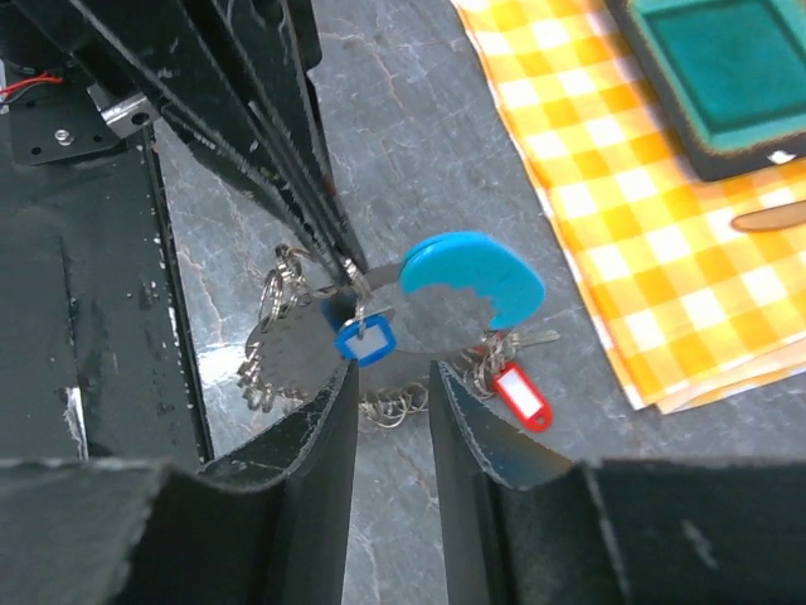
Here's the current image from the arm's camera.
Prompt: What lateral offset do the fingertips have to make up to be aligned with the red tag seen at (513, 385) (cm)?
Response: 7.1 centimetres to the right

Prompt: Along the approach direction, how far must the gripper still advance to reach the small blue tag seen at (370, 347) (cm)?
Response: 2.7 centimetres

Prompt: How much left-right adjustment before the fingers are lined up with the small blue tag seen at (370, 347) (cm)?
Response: 0.9 centimetres to the left

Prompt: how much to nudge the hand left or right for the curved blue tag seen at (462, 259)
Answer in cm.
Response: 2.5 centimetres to the right

